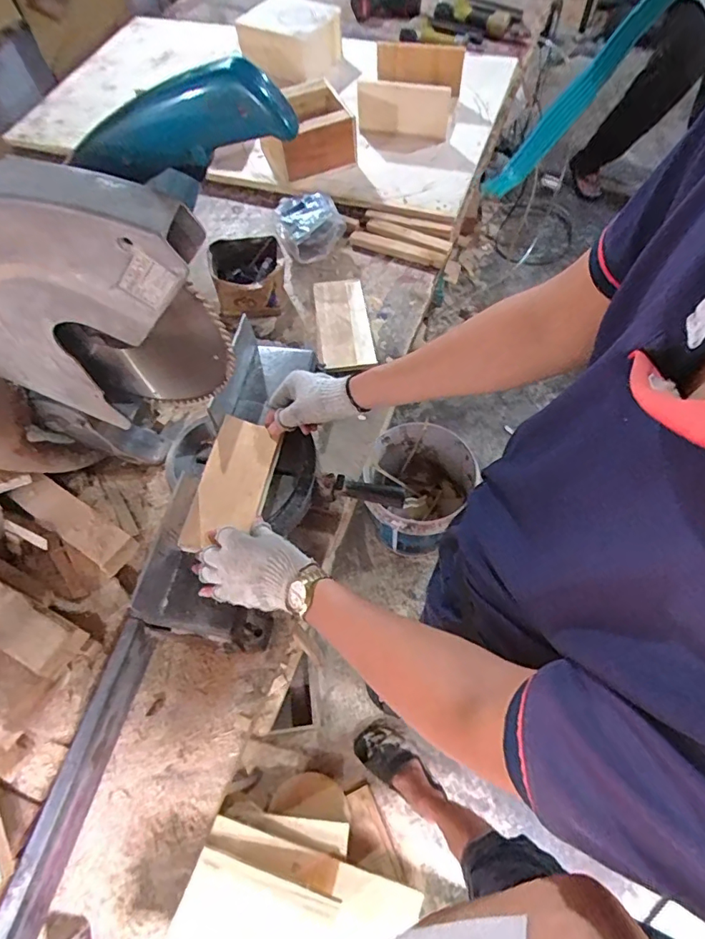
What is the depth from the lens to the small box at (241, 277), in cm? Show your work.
Edges: (248, 237), (248, 318)
Real span parallel to the image plane ≈ 15.2 cm
Span in pixels = 318 - 237 = 81 px
Focal length ≈ 480 px
Depth = focal length · real span / span in pixels = 480 · 15.2 / 81 = 90.1 cm
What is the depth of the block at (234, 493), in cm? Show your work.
Edges: (246, 420), (197, 552)
Real span parallel to the image plane ≈ 19.1 cm
Span in pixels = √((246 - 197)² + (552 - 420)²) = 141 px
Depth = focal length · real span / span in pixels = 480 · 19.1 / 141 = 65.0 cm
